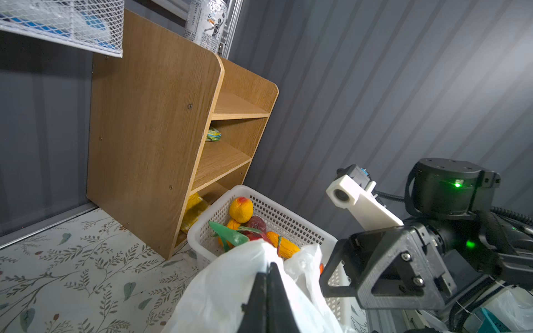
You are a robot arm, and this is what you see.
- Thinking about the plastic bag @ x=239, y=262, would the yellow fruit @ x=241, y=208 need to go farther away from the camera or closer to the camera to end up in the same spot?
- closer
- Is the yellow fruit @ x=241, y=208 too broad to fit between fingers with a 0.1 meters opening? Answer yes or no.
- no
